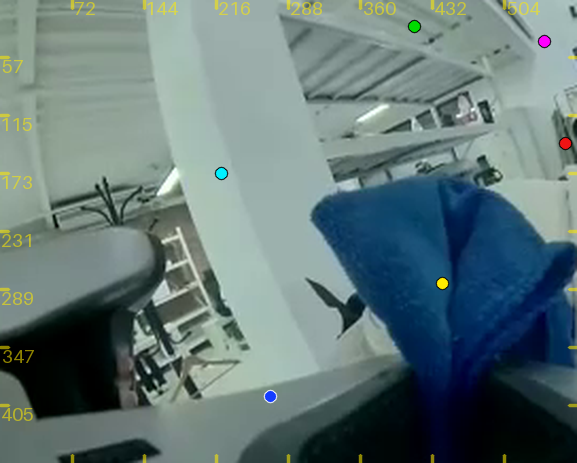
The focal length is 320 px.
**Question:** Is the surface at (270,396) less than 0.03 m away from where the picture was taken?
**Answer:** no

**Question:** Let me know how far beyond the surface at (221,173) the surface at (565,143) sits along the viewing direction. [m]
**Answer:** 3.02 m

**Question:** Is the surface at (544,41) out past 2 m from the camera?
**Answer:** yes

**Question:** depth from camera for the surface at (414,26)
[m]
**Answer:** 2.93 m

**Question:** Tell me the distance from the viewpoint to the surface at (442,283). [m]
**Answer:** 0.07 m

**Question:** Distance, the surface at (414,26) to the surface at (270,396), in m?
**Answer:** 3.86 m

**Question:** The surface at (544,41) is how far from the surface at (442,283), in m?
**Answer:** 5.90 m

